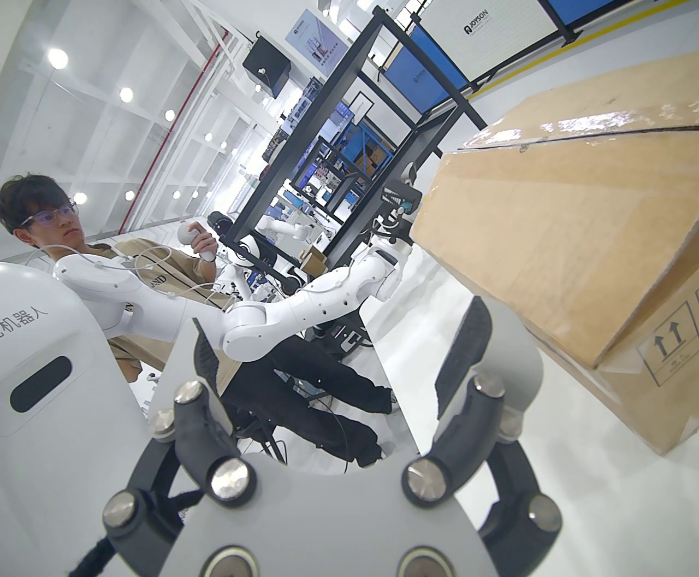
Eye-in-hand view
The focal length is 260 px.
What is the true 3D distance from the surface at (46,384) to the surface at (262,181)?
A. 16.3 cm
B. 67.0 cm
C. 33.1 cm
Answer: B. 67.0 cm
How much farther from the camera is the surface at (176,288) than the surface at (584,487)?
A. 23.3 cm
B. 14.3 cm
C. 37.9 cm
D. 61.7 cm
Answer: D. 61.7 cm
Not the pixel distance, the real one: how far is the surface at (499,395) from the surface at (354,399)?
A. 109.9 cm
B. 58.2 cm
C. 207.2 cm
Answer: A. 109.9 cm
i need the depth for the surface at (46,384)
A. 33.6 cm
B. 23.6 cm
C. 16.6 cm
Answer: B. 23.6 cm
